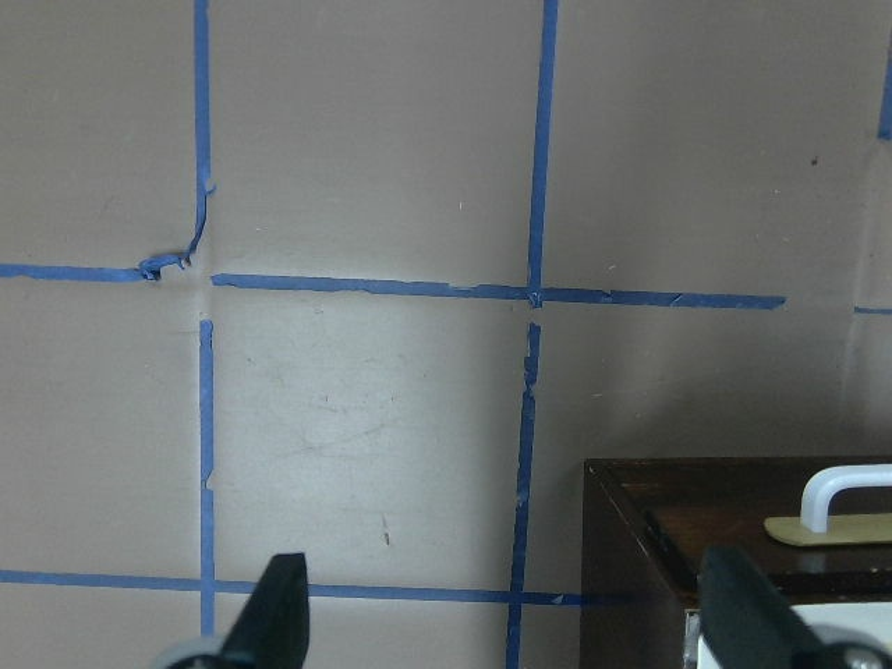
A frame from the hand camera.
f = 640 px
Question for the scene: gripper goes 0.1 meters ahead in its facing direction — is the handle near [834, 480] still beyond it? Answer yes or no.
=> Yes
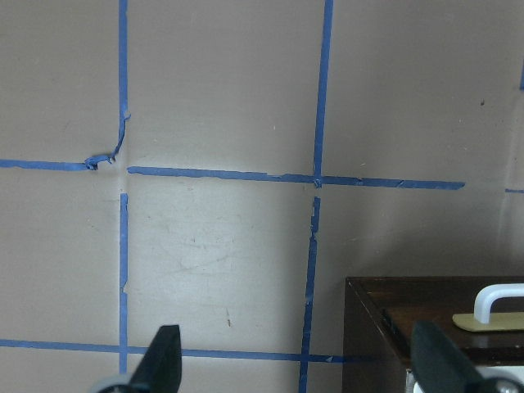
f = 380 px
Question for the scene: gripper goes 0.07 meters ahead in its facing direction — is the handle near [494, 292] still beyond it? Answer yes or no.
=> Yes
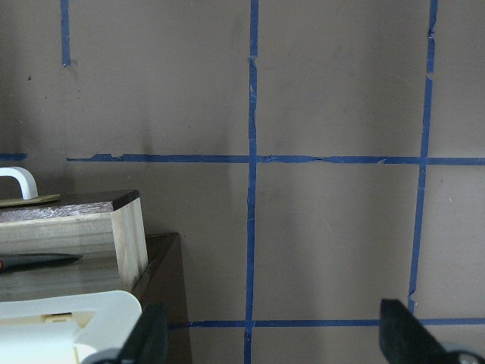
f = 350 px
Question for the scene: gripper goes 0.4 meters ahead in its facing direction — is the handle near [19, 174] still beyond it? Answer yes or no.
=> No
